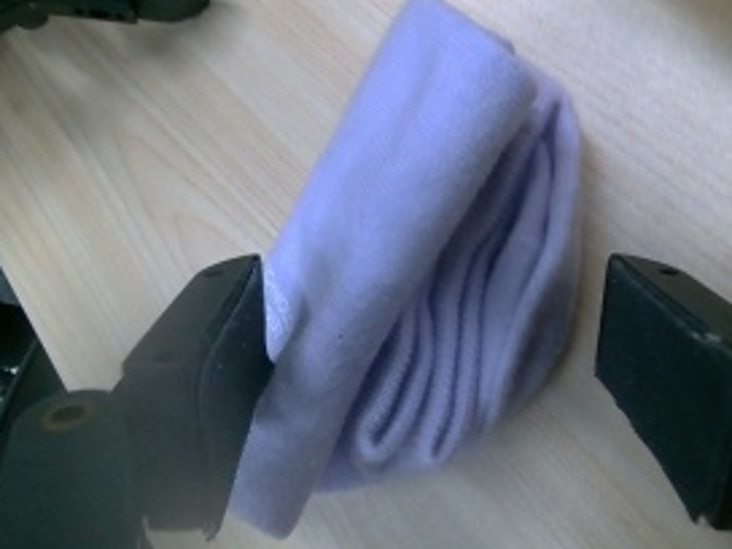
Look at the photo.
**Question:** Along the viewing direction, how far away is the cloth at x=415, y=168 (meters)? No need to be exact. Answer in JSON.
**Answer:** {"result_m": 0.09}

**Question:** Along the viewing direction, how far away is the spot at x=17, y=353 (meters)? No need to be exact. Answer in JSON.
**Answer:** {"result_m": 0.46}

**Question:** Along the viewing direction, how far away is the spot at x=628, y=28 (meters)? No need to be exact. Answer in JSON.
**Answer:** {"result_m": 0.11}

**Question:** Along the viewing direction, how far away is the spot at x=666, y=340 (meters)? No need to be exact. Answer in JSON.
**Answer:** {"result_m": 0.07}

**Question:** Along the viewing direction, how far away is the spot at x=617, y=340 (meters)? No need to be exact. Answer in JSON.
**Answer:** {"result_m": 0.09}

